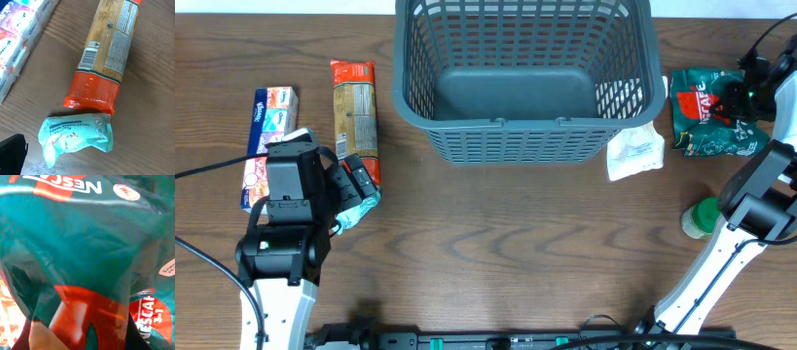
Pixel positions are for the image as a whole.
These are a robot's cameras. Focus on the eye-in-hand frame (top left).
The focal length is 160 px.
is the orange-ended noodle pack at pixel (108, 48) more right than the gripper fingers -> yes
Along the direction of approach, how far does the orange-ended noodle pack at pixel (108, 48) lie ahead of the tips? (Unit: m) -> 0.225
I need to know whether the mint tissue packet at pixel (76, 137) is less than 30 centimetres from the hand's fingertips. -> yes
